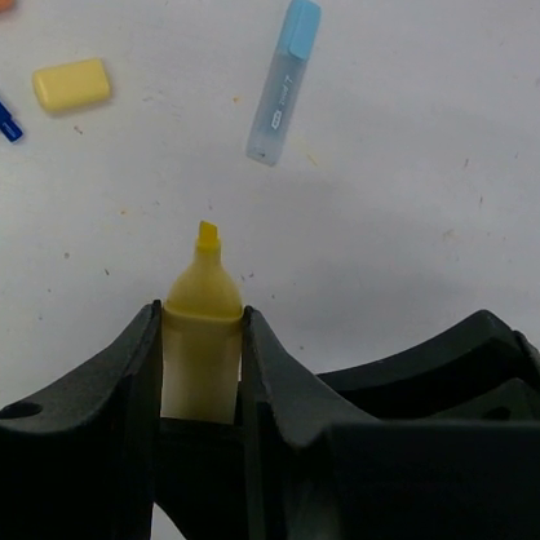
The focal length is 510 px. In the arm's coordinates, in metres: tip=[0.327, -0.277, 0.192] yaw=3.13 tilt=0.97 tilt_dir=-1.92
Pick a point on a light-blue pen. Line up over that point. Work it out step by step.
Light-blue pen: at (301, 22)
Where the gripper would land: (206, 319)
Error right in the picture ~ 0.133 m
Error up in the picture ~ 0.182 m
Picture right, in the arm's axes = (cos(yaw), sin(yaw)) = (cos(3.13), sin(3.13)) = (-1.000, 0.012)
Picture up, in the arm's axes = (-sin(yaw), cos(yaw)) = (-0.012, -1.000)
Move = error right * picture right + error up * picture up = 0.133 * (-1.000, 0.012) + 0.182 * (-0.012, -1.000) = (-0.135, -0.180) m
Target = tip + move = (0.327, -0.277) + (-0.135, -0.180) = (0.192, -0.457) m
Distance to move = sqrt((-0.135)**2 + (-0.180)**2) = 0.225 m
Lined up to begin with (within 0.02 m)? 0.225 >= 0.02, so no
